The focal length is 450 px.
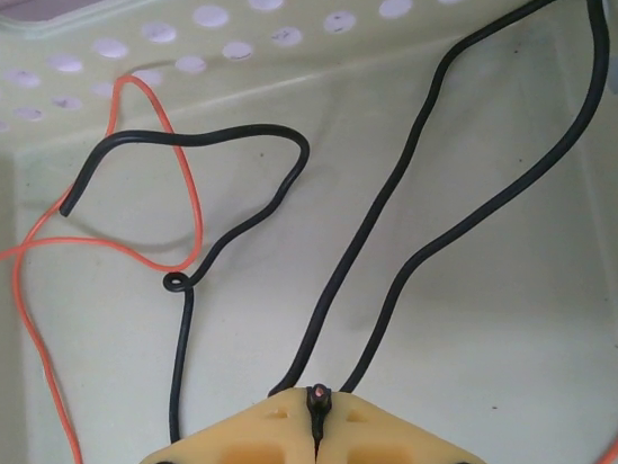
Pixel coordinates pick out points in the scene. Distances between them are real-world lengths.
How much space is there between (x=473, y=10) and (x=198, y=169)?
0.091 meters

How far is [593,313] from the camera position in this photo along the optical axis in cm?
10.9

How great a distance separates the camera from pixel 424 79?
127mm

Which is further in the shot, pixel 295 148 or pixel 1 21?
pixel 295 148

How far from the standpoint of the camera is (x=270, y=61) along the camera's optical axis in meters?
0.127

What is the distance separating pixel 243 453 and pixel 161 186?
0.100 m

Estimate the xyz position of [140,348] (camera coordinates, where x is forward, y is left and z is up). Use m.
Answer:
(0.144, 0.055, -0.038)

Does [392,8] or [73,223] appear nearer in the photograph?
[392,8]

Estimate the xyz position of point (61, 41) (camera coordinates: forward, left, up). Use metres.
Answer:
(0.112, 0.062, 0.048)

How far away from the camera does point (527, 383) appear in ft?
0.368

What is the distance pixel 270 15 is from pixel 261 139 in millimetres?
38

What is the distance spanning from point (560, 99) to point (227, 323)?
112 millimetres

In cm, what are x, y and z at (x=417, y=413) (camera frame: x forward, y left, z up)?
(11.9, -3.0, -5.0)

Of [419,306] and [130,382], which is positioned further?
[130,382]

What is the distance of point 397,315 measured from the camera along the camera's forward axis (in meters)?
0.123

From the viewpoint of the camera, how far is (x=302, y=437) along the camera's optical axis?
0.070m

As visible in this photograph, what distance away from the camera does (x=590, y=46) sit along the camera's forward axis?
104 millimetres

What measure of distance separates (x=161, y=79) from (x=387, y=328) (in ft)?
0.318

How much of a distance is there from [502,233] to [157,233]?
0.347ft

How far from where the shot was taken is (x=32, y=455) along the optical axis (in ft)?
0.497

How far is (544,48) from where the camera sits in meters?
0.116
